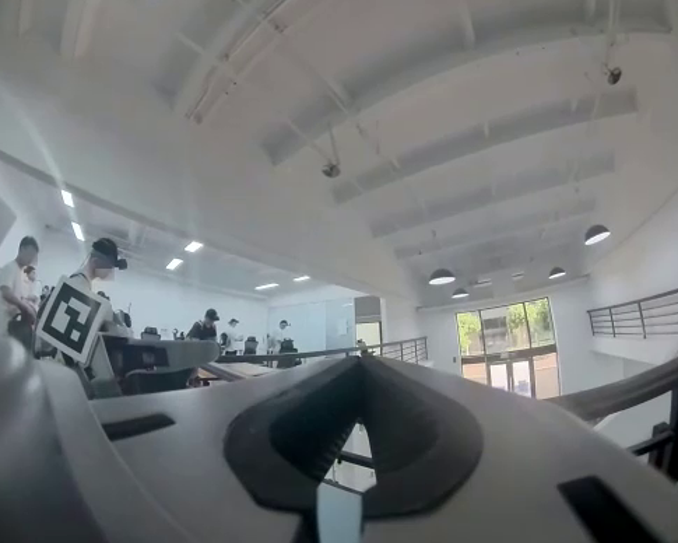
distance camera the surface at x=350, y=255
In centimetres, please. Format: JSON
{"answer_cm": 438.8}
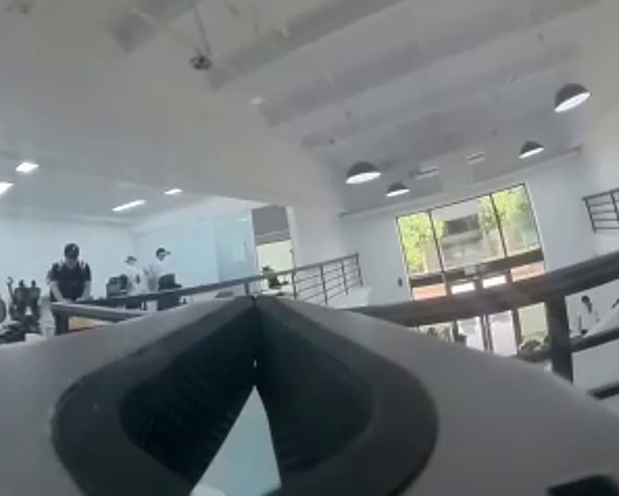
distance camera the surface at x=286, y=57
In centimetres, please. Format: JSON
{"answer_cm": 375.9}
